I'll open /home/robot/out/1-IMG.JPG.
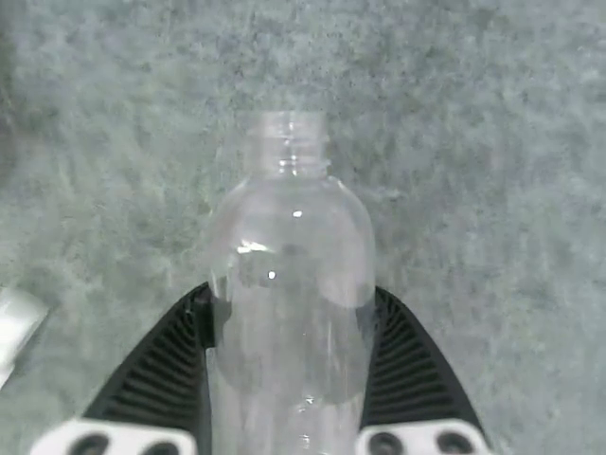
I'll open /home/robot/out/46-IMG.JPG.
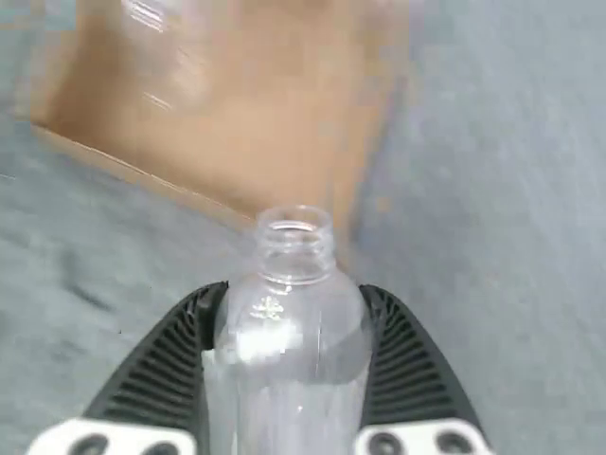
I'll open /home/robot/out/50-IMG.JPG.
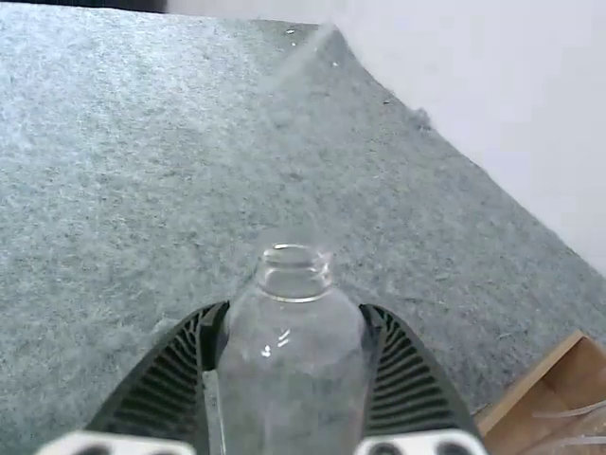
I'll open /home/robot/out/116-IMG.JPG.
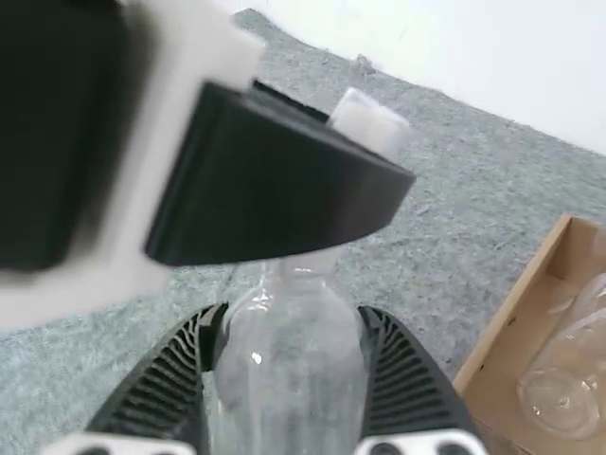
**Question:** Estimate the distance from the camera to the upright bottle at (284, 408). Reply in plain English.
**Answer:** Roughly 11.6 cm from the viewpoint.

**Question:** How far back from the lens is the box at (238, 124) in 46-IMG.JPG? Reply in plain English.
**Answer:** About 27.3 cm from the camera.

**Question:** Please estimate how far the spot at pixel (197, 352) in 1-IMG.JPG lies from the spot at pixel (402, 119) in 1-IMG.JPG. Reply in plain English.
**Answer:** About 12.3 cm.

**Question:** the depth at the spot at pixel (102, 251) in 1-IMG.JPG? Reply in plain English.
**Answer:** Around 16.9 cm.

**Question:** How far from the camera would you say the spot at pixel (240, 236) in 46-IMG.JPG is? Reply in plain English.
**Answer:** Somewhere near 26.4 cm.

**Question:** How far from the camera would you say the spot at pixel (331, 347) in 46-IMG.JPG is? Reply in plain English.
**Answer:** It's about 11.8 cm away.

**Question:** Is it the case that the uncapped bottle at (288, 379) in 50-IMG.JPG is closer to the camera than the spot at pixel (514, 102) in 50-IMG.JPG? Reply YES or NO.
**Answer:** YES

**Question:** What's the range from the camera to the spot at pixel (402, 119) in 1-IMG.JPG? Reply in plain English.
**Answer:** It's about 17.7 cm away.

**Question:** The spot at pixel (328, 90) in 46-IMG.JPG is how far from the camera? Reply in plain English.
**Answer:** It's roughly 29.0 cm from the lens.

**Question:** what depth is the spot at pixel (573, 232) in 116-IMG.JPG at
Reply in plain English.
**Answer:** Roughly 24.6 cm.

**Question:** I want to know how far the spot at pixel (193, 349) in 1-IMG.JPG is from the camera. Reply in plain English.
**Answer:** Around 10.4 cm.

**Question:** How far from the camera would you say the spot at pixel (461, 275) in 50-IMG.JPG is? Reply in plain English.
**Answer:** It's 33.0 cm away.

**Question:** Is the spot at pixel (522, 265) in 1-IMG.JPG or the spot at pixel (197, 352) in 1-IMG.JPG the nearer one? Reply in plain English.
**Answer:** The closer one is the spot at pixel (197, 352) in 1-IMG.JPG.

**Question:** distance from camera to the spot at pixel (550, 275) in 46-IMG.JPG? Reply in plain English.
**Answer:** Roughly 30.9 cm.

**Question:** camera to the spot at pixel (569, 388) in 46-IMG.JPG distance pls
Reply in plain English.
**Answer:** That's 30.4 cm.

